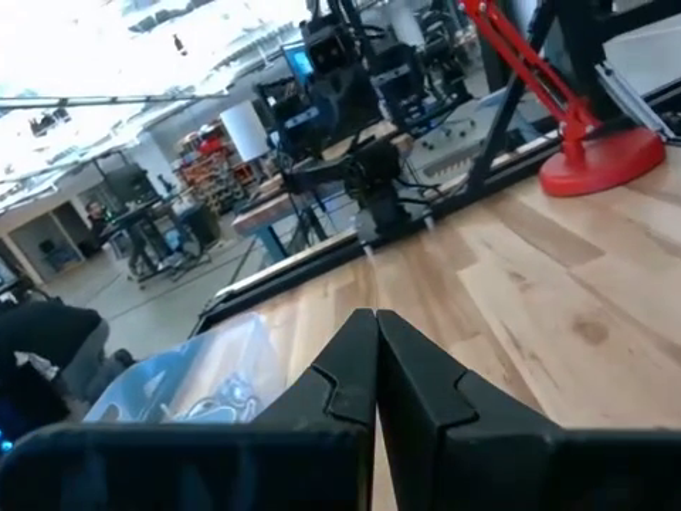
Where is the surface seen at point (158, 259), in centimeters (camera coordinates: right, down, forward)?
(-218.1, 4.3, 546.8)

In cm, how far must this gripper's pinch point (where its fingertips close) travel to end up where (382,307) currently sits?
46.4

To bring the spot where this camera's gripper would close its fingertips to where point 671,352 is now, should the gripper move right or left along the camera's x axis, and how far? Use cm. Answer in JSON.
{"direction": "right", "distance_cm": 21.3}

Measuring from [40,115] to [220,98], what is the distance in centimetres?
195.2

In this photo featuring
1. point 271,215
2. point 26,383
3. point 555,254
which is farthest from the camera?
point 26,383

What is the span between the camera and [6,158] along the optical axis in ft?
15.921

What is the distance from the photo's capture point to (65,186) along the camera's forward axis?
203.29 inches

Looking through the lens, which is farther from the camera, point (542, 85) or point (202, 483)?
point (542, 85)

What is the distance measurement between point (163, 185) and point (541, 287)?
5.523m

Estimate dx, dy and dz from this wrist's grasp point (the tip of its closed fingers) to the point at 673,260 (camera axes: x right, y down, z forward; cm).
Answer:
(27.3, -1.6, 27.9)

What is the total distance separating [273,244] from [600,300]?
5.342ft

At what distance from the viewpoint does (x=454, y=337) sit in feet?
1.447

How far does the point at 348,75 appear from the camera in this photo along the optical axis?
55.4cm

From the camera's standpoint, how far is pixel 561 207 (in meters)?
0.579

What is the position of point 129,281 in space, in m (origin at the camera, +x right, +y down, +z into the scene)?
(-2.590, 0.323, 5.604)

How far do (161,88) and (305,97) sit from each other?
17.337 ft

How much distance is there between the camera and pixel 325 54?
1.902ft

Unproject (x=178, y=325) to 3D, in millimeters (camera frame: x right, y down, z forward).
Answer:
(-1319, 570, 3707)

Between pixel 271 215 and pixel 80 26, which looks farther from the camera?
pixel 80 26

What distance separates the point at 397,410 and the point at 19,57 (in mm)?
5969

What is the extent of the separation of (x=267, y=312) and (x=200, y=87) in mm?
5141

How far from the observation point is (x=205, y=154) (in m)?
5.370

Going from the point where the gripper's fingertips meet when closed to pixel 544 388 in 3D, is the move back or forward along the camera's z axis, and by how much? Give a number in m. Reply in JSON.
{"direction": "forward", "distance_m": 0.222}

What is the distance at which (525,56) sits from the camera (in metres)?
0.610

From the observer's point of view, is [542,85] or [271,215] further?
[271,215]

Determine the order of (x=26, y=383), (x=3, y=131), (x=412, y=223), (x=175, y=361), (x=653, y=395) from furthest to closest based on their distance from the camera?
(x=3, y=131) > (x=26, y=383) > (x=412, y=223) > (x=175, y=361) > (x=653, y=395)

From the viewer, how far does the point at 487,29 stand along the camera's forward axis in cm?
62.7
